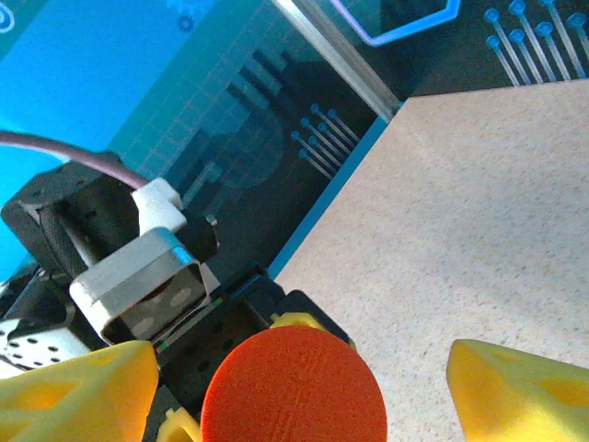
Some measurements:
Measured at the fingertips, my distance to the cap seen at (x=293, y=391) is 1 cm.
